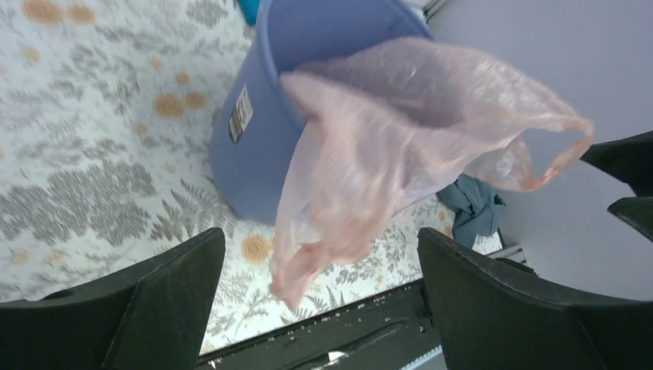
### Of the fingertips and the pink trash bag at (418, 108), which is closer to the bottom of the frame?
The fingertips are nearer the bottom of the frame than the pink trash bag at (418, 108).

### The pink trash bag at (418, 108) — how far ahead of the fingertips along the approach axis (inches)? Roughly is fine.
Something like 9 inches.

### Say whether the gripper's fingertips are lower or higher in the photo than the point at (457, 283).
In the photo, the gripper's fingertips appear higher than the point at (457, 283).

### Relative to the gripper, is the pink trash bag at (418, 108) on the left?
nope

